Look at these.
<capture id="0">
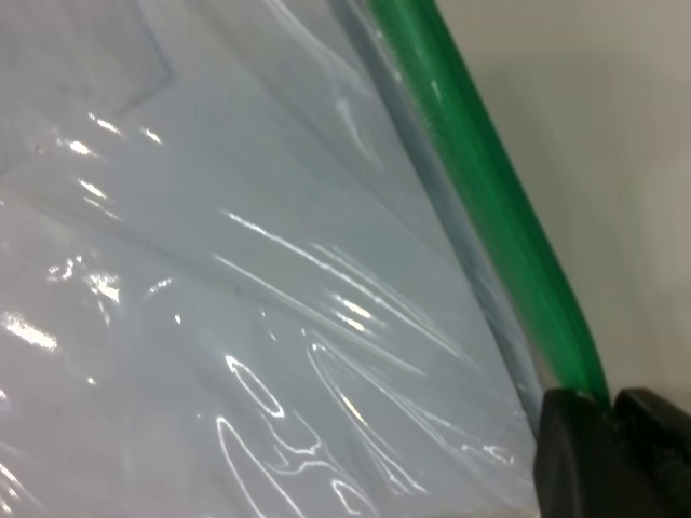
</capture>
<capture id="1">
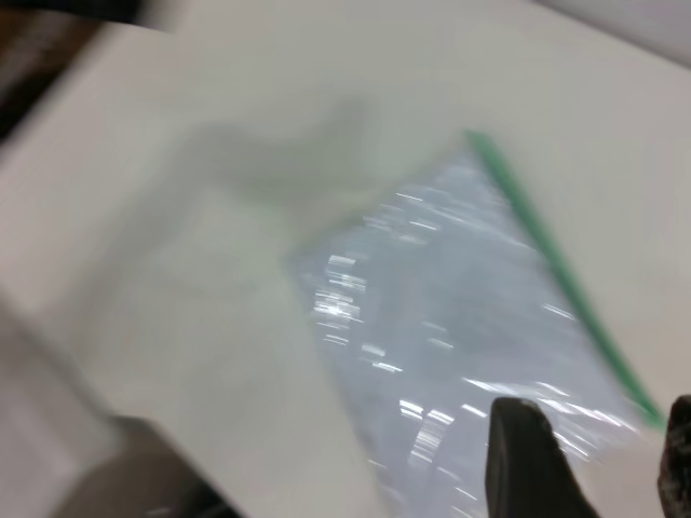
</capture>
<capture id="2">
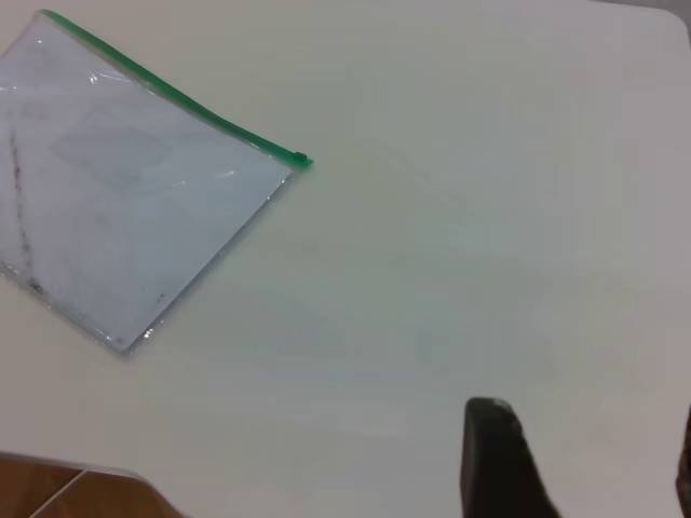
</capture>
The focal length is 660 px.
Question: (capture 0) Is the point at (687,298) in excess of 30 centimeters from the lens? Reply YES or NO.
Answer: NO

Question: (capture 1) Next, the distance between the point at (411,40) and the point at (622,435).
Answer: 45.7 centimeters

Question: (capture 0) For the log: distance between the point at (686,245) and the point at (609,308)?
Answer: 2.4 centimeters

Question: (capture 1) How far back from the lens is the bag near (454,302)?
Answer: 62.4 centimeters

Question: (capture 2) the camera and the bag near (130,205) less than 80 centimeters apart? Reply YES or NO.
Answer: YES

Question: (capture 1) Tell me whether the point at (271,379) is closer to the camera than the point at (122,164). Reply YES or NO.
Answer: YES

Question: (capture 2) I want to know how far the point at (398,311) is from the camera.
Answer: 52.5 centimeters

